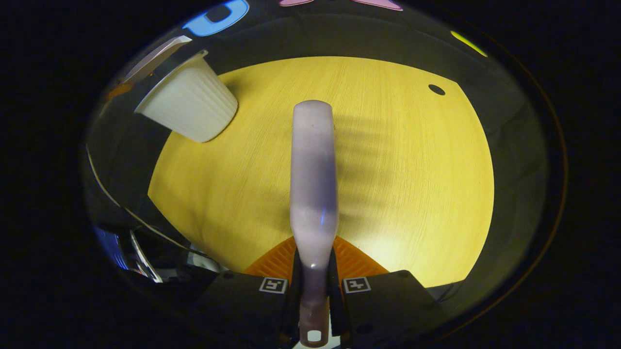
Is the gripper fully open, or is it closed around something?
The gripper appears to be closed around the handled object in the middle of the view.
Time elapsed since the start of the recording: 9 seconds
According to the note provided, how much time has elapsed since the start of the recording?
9 seconds
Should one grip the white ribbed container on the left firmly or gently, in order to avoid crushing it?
Gently
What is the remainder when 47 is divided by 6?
The remainder is 5
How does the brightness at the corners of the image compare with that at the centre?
The corners are almost completely black, whereas the centre is brightly lit.
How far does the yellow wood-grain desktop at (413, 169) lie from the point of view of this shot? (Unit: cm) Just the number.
18.7
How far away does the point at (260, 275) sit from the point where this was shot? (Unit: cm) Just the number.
7.5
